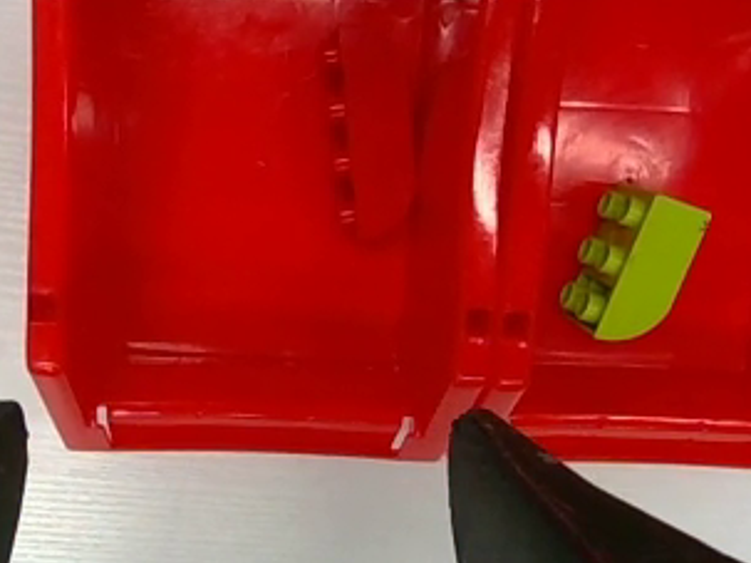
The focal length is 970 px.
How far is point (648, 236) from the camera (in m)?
0.290
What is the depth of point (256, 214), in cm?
31.7
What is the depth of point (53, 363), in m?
0.251
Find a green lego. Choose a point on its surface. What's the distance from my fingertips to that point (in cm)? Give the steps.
Where the fingertips would meet: at (229, 426), depth ≈ 14.9 cm
Green lego: at (640, 251), depth ≈ 29.1 cm
Forward = object depth - fingertip depth = 29.1 - 14.9 = 14.2 cm
Right of the fingertips ≈ 11.8 cm
Down from the fingertips ≈ -3.6 cm
Distance = √(forward² + right² + down²) = √(14.2² + 11.8² + (-3.6)²) = 18.8 cm
